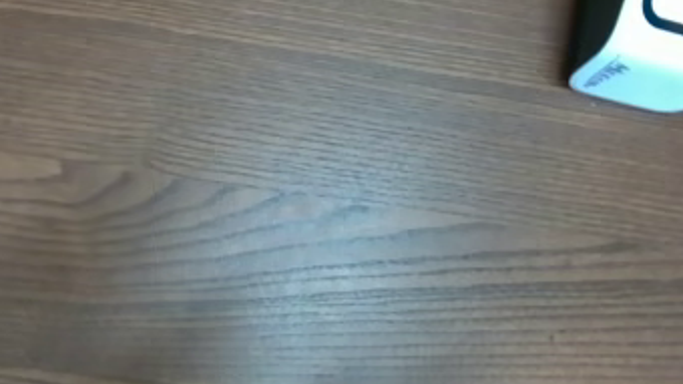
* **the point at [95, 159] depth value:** 380 millimetres
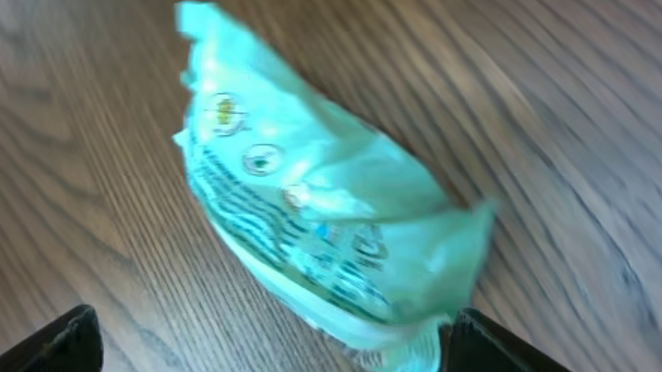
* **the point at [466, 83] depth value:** 177 millimetres
